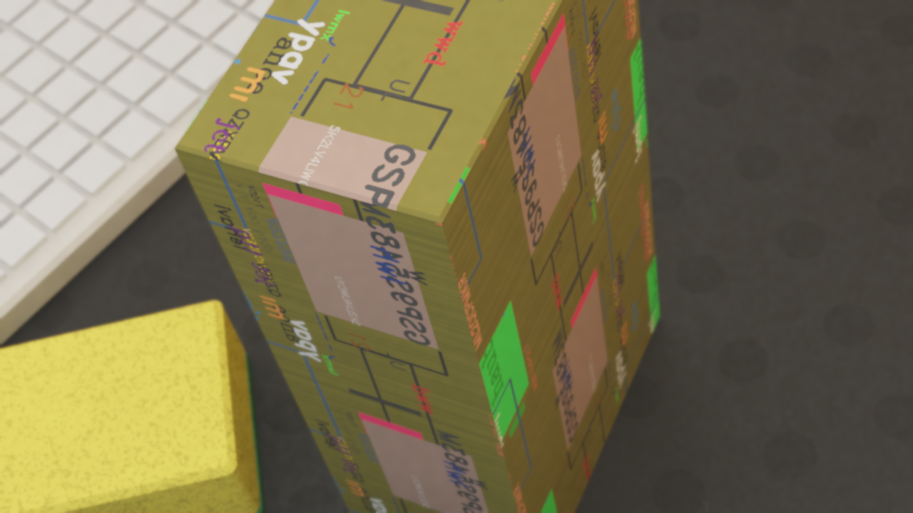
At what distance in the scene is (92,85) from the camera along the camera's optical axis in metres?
0.549

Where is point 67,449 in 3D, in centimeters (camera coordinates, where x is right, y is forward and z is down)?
(-11.5, 43.5, 5.7)

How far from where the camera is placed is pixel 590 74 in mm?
338

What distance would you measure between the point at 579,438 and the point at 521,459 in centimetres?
5.2

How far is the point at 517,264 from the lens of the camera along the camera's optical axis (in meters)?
0.327

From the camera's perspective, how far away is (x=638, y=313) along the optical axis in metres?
0.445

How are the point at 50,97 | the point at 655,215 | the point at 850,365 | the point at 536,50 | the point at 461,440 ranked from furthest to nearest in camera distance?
the point at 50,97
the point at 655,215
the point at 850,365
the point at 461,440
the point at 536,50

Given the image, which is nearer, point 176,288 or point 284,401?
point 284,401

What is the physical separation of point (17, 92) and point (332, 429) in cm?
23.6

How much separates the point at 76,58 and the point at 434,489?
258 millimetres

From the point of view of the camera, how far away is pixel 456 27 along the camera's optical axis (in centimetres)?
30.6

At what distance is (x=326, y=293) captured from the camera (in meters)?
0.325

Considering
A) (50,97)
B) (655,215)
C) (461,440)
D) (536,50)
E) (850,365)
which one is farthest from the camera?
(50,97)

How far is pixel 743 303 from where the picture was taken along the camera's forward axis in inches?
18.58

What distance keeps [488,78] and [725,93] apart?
9.60 inches

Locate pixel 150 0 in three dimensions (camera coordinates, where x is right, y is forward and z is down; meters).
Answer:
(-0.119, 0.571, -0.100)

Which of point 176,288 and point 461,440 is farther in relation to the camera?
point 176,288

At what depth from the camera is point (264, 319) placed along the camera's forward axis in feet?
1.149

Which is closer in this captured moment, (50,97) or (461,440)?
(461,440)

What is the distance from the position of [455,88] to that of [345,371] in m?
0.089

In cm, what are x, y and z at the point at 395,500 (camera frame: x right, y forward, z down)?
(-1.7, 41.4, 6.9)

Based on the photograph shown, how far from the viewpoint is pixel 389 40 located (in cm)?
30.7

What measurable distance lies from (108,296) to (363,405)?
176 mm
